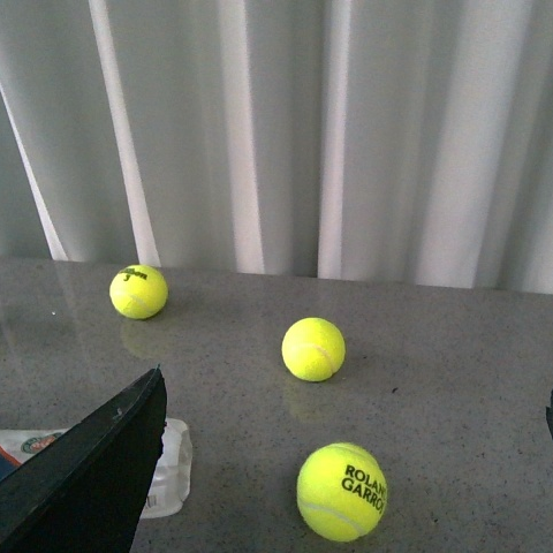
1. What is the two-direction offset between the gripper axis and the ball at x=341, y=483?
right by 0.011m / down by 0.207m
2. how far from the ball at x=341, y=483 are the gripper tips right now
0.242m
